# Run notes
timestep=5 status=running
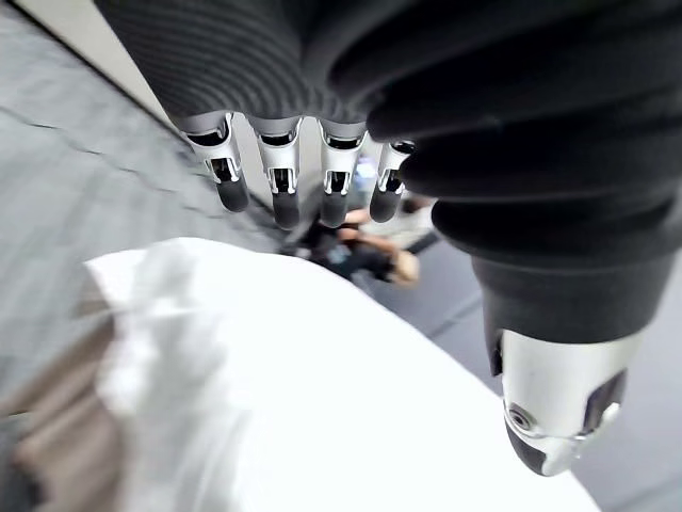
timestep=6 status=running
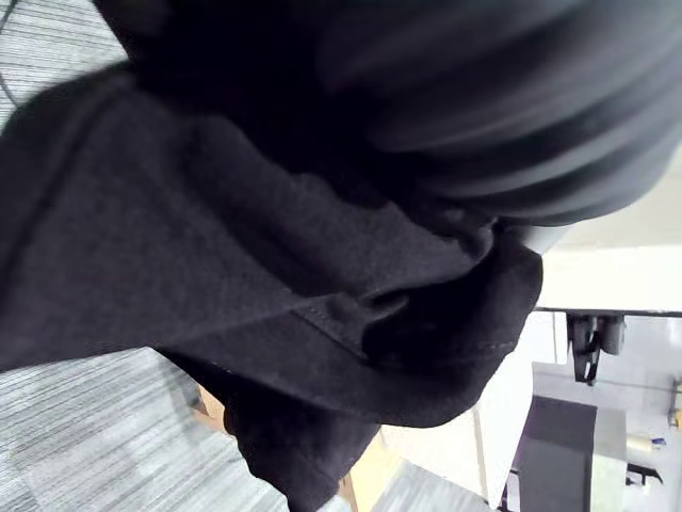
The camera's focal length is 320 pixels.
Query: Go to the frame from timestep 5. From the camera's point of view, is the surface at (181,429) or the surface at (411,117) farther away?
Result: The surface at (181,429).
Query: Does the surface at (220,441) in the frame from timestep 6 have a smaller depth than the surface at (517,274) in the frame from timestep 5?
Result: No.
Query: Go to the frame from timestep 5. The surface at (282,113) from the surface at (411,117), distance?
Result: Roughly 4.5 centimeters.
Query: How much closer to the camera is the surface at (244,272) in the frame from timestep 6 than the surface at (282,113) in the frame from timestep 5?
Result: 2.9 centimeters.
